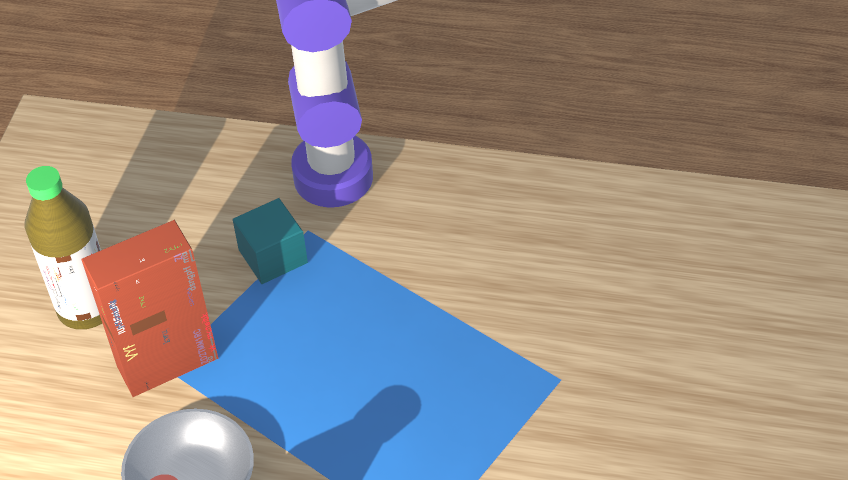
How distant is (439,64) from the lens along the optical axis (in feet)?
8.850

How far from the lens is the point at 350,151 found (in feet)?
5.018

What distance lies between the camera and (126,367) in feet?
4.506

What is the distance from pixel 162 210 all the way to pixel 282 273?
160mm

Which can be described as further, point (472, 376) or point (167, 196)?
point (167, 196)

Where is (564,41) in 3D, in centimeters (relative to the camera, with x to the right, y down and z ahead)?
(25.7, -36.4, 272.6)

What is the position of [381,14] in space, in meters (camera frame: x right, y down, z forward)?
(-0.080, -0.422, 2.787)

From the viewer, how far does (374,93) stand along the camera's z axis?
8.713 feet

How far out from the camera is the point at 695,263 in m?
1.493

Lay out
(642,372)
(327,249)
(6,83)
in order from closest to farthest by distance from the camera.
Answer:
(642,372)
(327,249)
(6,83)

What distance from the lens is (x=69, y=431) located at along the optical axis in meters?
1.389

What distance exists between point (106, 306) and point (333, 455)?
0.247 m

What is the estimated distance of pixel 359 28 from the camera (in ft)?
9.070

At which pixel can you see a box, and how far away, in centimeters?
(152, 307), 133.3 centimeters

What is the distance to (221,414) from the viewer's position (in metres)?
1.362

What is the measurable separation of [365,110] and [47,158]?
107.2 cm

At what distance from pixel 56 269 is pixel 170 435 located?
0.189m

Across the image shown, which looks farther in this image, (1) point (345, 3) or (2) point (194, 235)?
(2) point (194, 235)
